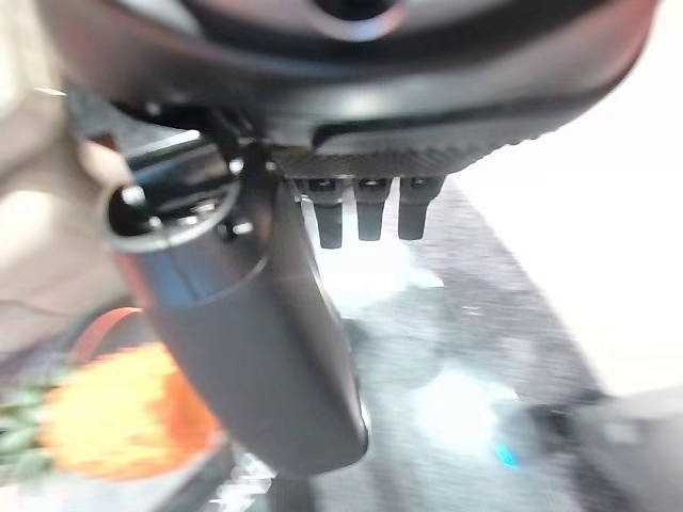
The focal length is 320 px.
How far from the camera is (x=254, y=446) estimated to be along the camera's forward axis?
7.7 centimetres

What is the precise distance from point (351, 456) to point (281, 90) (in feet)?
0.296

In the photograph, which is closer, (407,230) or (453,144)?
(453,144)

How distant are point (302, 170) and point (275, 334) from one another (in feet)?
0.131

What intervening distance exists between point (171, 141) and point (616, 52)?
0.066 m

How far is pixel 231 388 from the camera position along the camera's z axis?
65mm

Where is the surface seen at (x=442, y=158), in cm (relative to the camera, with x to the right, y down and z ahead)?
(2.2, -2.3, 6.8)

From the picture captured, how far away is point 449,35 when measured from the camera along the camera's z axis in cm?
4.1

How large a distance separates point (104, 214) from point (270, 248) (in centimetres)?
2.6

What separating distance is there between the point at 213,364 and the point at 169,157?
0.037 meters

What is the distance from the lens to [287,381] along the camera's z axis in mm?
68

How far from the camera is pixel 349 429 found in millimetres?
84

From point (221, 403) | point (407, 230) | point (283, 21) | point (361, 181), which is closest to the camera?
point (283, 21)

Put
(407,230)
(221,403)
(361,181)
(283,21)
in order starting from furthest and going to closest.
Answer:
(407,230) → (361,181) → (221,403) → (283,21)

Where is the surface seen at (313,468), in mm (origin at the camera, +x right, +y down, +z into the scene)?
(-7, 55, 88)

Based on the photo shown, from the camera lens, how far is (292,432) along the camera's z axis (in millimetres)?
77

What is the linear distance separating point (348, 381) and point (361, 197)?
0.076 meters

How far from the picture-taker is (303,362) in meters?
0.068

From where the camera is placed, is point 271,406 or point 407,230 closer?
point 271,406

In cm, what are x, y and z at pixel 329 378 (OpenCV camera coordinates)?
(-0.2, 2.6, 7.5)

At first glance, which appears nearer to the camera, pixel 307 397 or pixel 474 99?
pixel 474 99

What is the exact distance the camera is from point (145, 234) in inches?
2.05

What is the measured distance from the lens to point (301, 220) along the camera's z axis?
7.4 cm
